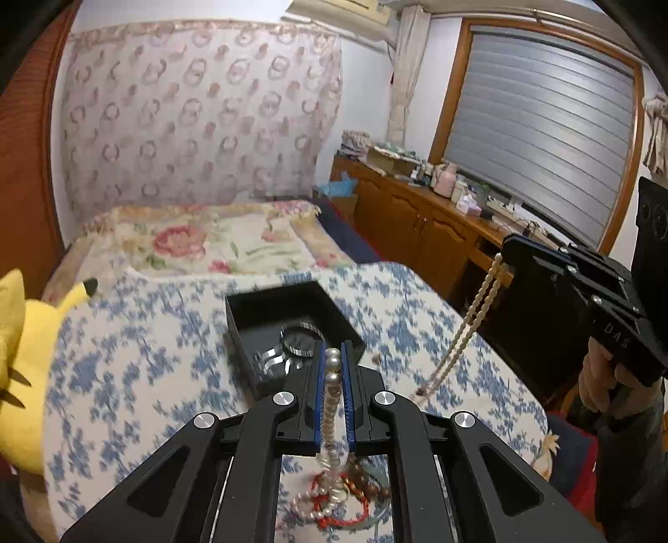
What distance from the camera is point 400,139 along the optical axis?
191.1 centimetres

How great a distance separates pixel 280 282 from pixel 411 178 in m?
1.66

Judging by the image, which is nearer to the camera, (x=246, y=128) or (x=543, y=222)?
(x=543, y=222)

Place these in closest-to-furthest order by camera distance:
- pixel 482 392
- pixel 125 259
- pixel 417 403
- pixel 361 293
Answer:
pixel 417 403
pixel 482 392
pixel 361 293
pixel 125 259

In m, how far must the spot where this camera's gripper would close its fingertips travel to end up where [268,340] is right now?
0.21

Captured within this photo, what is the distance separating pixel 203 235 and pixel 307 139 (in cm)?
138.9

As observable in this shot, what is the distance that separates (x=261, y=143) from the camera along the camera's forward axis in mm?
1774

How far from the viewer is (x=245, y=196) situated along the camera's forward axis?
2.00 meters

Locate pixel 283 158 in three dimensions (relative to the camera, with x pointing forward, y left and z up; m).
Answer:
(1.938, 0.418, 1.054)

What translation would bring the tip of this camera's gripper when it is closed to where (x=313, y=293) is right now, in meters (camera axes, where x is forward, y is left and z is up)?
(0.228, 0.028, 0.023)

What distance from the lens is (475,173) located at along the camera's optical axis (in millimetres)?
1566

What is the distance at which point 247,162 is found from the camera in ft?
5.98

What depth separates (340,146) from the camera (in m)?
2.15

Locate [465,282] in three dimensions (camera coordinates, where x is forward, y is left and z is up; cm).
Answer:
(143.2, -80.7, 0.8)

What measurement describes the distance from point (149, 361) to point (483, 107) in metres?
2.21

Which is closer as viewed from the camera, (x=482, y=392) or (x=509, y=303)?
(x=482, y=392)

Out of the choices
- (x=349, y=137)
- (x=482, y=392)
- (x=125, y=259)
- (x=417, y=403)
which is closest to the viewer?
(x=417, y=403)

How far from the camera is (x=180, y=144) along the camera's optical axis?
1.45 meters

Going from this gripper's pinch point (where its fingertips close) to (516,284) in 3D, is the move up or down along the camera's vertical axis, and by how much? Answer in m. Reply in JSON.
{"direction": "up", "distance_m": 0.034}

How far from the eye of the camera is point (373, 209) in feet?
6.13

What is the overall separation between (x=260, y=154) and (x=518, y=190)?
6.410ft

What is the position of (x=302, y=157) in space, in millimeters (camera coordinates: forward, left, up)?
(2000, 271, 1082)

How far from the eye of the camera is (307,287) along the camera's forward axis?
1.159 ft

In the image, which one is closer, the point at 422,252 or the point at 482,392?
the point at 482,392

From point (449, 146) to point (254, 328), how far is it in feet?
6.77

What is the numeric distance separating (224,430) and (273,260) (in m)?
0.95

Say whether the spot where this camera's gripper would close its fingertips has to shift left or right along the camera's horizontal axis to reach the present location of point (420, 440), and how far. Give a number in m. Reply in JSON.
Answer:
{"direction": "right", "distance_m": 0.024}
